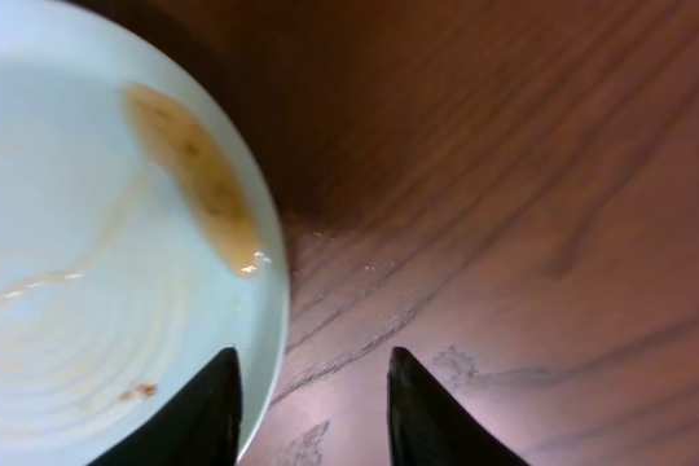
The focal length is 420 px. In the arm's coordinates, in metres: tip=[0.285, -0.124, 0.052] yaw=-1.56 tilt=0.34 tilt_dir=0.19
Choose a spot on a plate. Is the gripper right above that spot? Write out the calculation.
Plate: pixel (75, 298)
Spot straight below the gripper: (319, 314)
Gap right in the picture: about -0.089 m
Gap up in the picture: about 0.005 m
Picture right, in the arm's axes = (cos(yaw), sin(yaw)) = (cos(-1.56), sin(-1.56)) = (0.011, -1.000)
Picture up, in the arm's axes = (-sin(yaw), cos(yaw)) = (1.000, 0.011)
Move = gap right * picture right + gap up * picture up = -0.089 * (0.011, -1.000) + 0.005 * (1.000, 0.011) = (0.004, 0.089) m
New position = tip + move = (0.285, -0.124) + (0.004, 0.089) = (0.289, -0.035) m
Length of the move = sqrt(0.004^2 + 0.089^2) = 0.089 m
Lined up (within 0.02 m)? 0.089 >= 0.02, so no
